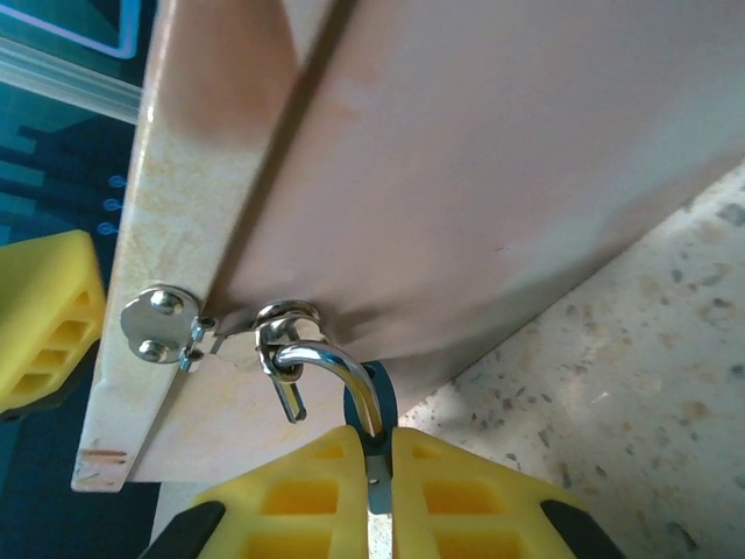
If the pink tin at 489,175 were moved to the right, would it end up farther from the gripper?
yes
Picture-wise, does getting the pink tin at 489,175 to the padlock at 370,404 require moving it down or up?
down
When the padlock at 370,404 is moved to the pink tin at 489,175, does it go right or left in the photo?
right
